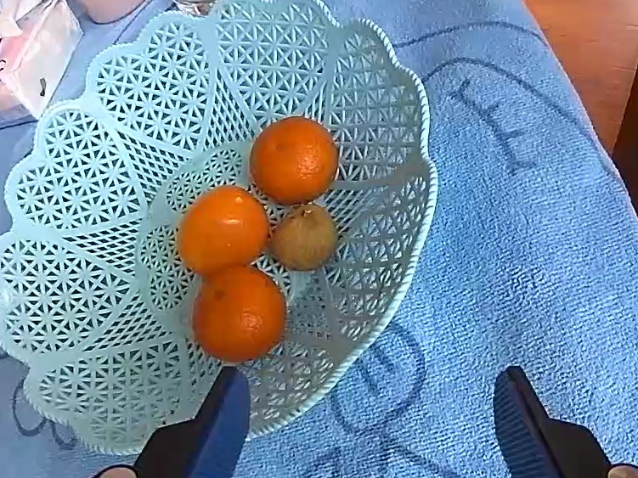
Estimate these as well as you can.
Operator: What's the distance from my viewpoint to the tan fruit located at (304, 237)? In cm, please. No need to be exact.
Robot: 21 centimetres
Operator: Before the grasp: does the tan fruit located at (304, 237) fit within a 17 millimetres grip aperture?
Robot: no
